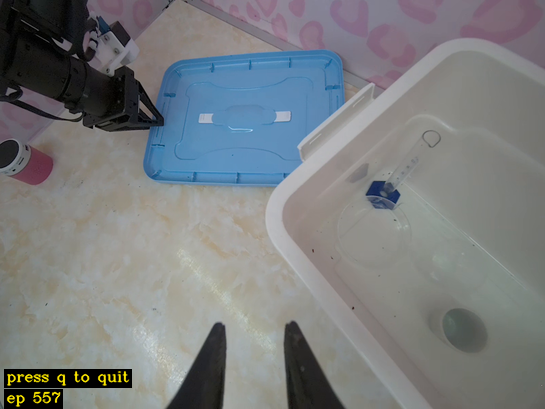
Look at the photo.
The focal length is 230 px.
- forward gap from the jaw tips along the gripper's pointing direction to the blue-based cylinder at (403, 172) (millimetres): 227
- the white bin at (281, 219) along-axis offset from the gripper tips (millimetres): 85
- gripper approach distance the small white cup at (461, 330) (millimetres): 98
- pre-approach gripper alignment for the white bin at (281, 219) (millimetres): right by 23 / up by 2
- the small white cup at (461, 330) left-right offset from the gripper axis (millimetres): right by 225
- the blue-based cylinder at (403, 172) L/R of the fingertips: right
